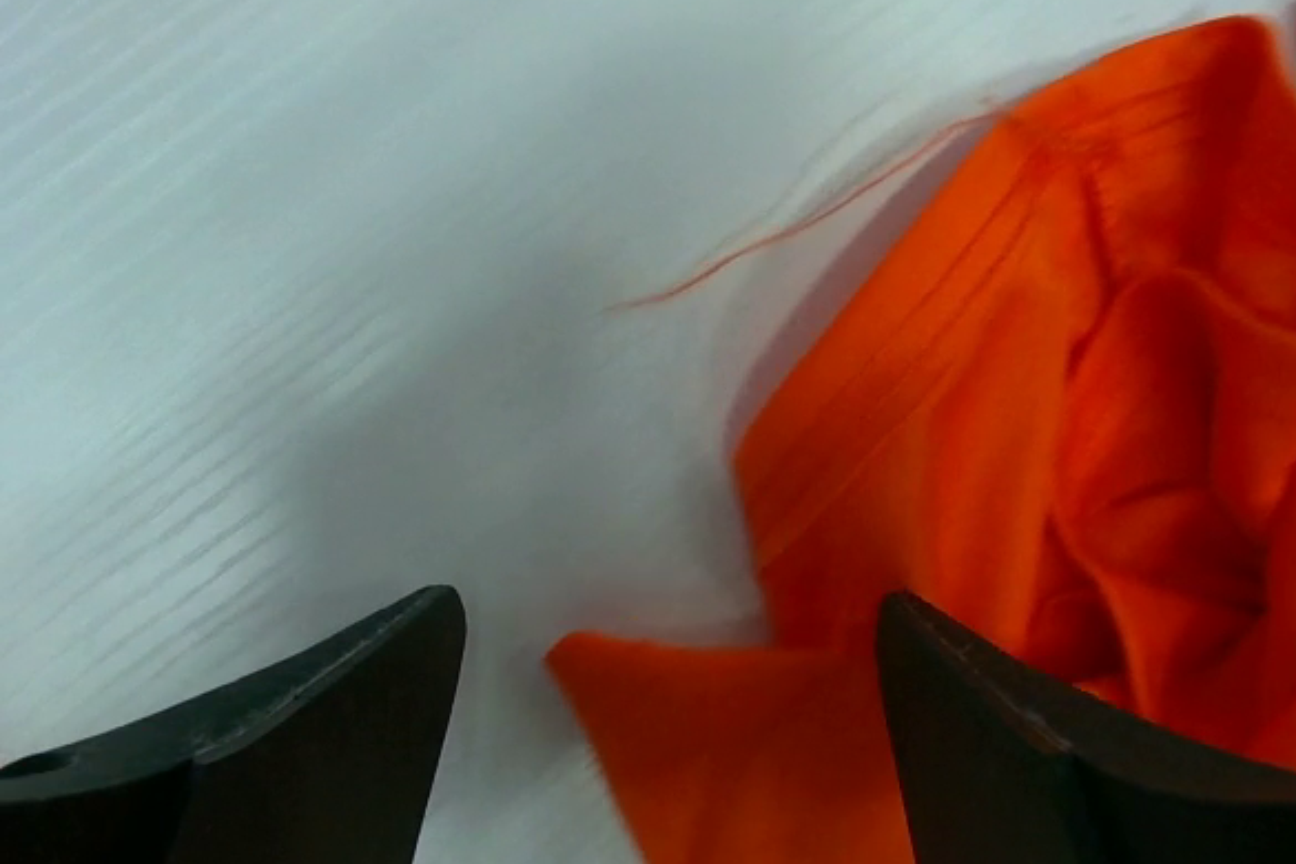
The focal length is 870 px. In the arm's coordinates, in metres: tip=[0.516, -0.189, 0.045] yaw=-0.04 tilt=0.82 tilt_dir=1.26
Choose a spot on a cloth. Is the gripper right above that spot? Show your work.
Cloth: at (1104, 419)
Going straight down, the gripper lands at: (652, 594)
Error right in the picture ≈ 0.083 m
Error up in the picture ≈ 0.032 m
Picture right, in the arm's axes = (cos(yaw), sin(yaw)) = (cos(-0.04), sin(-0.04)) = (0.999, -0.040)
Picture up, in the arm's axes = (-sin(yaw), cos(yaw)) = (0.040, 0.999)
Move = error right × picture right + error up × picture up = 0.083 × (0.999, -0.040) + 0.032 × (0.040, 0.999) = (0.084, 0.029) m
Target = tip + move = (0.516, -0.189) + (0.084, 0.029) = (0.600, -0.160) m
Distance to move = √(0.084² + 0.029²) = 0.089 m
Lined up (within 0.02 m)? 0.089 ≥ 0.02, so no
